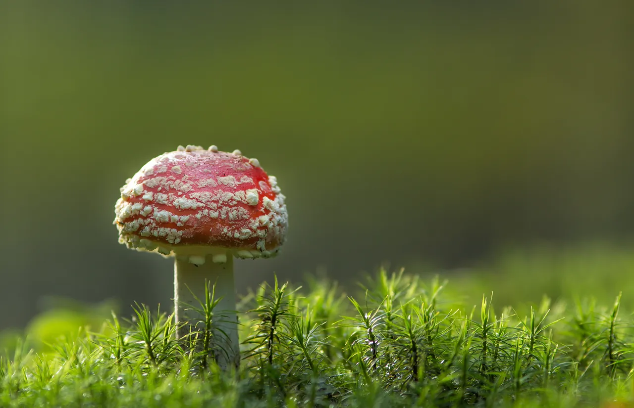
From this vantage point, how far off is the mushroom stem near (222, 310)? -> Its depth is about 9.9 inches.
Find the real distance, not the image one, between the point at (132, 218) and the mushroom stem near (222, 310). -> About 1.7 inches, straight-line.
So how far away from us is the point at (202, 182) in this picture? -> It's roughly 9.7 inches from the lens.
